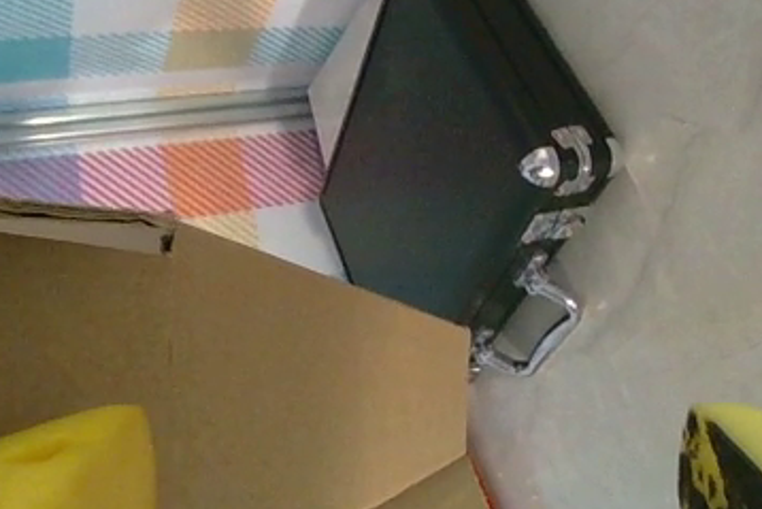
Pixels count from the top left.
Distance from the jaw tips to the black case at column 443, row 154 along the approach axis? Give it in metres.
0.392 m
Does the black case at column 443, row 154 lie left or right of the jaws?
right
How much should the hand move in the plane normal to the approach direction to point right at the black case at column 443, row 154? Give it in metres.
right 0.023 m and down 0.168 m
